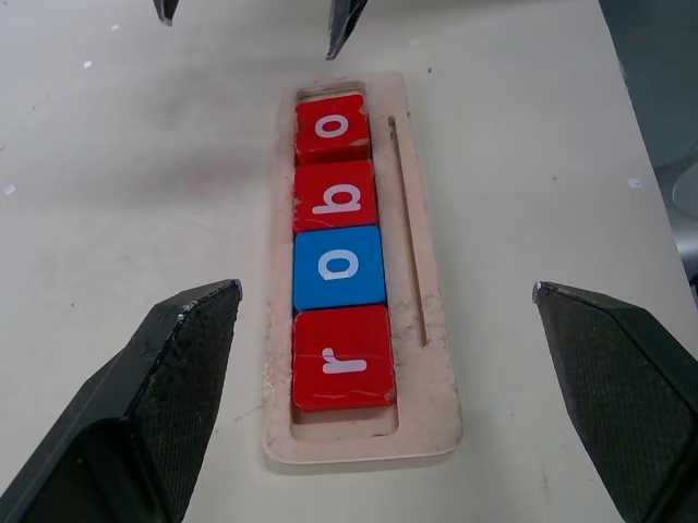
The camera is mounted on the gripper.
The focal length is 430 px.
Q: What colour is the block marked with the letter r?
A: Red
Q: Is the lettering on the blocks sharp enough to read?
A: Yes, the letters on the blocks are clear enough to read.
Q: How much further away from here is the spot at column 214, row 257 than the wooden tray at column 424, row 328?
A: 2.7 cm.
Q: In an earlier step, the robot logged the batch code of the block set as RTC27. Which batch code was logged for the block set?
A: RTC27
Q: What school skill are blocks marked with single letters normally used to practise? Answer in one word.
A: Spelling
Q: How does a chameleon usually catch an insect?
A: It shoots out its long, sticky tongue to grab the insect.
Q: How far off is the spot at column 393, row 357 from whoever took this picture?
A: 13.9 cm.
